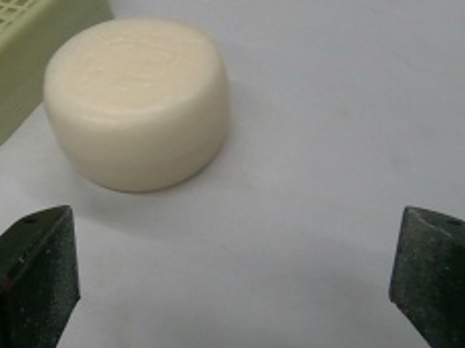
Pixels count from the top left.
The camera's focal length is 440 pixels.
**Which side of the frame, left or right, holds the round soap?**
left

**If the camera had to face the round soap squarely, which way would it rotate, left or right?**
left

